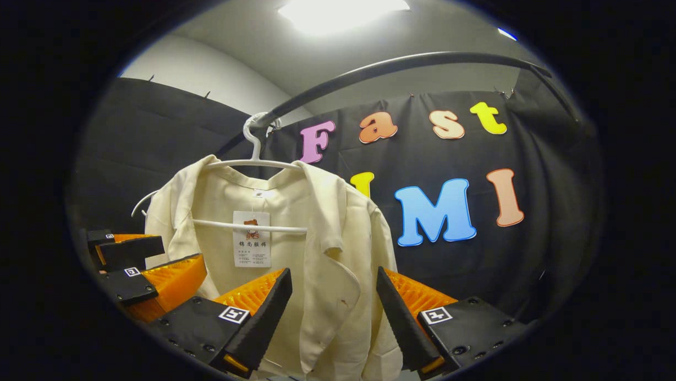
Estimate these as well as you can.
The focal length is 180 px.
### Can you see whether the spot at pixel column 281, row 76 or the spot at pixel column 310, row 142 is farther from the camera? Reply in plain English.
Between the spot at pixel column 310, row 142 and the spot at pixel column 281, row 76, the one that lies farther from the camera is the spot at pixel column 281, row 76.

### Is the spot at pixel column 315, row 288 in front of the spot at pixel column 269, row 97, as seen from the camera?
Yep

### farther from camera: the spot at pixel column 300, row 71 or the spot at pixel column 467, row 240? Reply in plain English.
Of the spot at pixel column 300, row 71 and the spot at pixel column 467, row 240, the camera is farther from the spot at pixel column 300, row 71.

